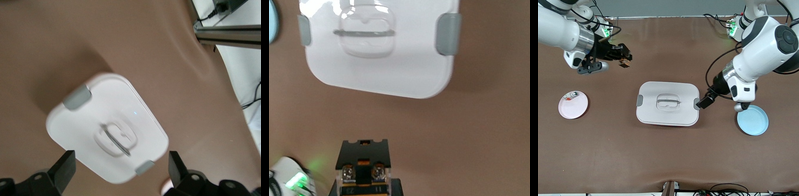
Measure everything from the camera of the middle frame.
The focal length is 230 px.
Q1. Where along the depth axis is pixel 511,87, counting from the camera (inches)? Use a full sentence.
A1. Measured from the camera, pixel 511,87 is 20.2in away.

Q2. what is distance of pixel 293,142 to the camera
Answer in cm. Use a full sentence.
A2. The depth of pixel 293,142 is 90.0cm.

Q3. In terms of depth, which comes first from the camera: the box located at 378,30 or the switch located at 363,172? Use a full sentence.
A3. For the box located at 378,30 versus the switch located at 363,172, closer to the camera is the switch.

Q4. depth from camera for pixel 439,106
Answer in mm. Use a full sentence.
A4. From where the picture was taken, pixel 439,106 is about 594mm away.

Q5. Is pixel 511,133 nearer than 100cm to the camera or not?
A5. yes

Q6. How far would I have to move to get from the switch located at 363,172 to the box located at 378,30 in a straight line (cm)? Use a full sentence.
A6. The straight-line distance between the switch located at 363,172 and the box located at 378,30 is 35.4cm.

